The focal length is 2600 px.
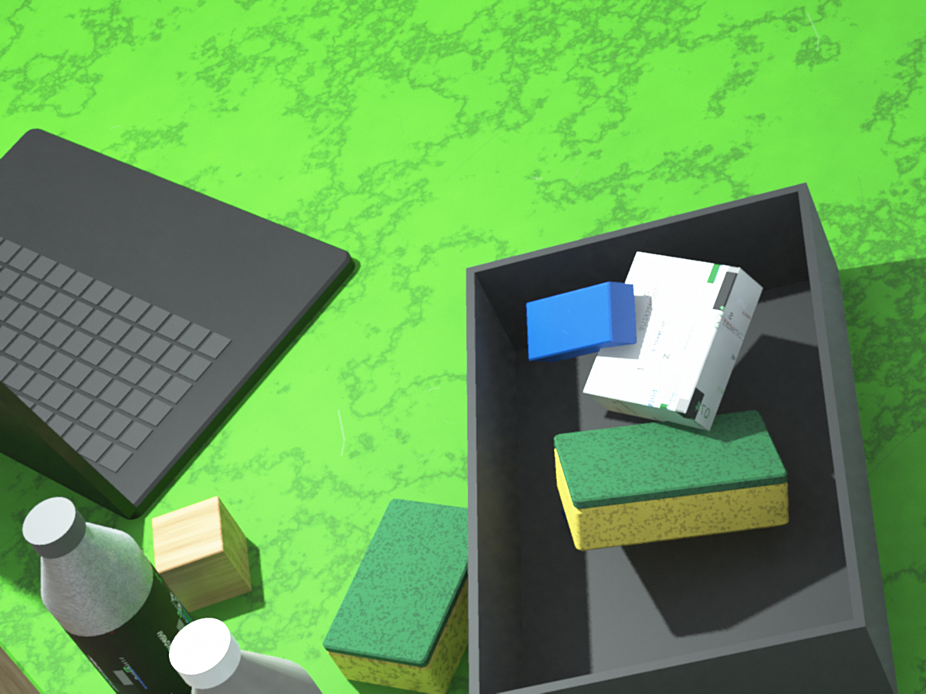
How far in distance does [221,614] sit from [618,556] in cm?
23.8

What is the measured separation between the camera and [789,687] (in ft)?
4.174

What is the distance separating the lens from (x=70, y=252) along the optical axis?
1.714 metres

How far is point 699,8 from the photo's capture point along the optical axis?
1672 millimetres

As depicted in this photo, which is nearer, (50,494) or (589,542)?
(589,542)

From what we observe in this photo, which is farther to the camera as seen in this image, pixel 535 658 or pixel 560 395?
pixel 560 395

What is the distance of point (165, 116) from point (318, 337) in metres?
0.271

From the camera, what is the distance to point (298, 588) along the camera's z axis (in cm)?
147.4

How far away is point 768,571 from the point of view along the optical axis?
53.73 inches

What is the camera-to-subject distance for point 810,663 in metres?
1.257

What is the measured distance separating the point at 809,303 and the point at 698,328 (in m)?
0.118

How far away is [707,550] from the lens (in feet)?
4.551

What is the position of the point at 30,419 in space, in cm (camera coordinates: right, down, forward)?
(-24.3, 4.1, 146.1)

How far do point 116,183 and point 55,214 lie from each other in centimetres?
4.6

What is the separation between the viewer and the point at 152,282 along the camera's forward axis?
1.667 meters

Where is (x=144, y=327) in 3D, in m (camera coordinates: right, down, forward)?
(-0.201, -0.012, 1.642)

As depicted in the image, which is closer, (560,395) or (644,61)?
(560,395)
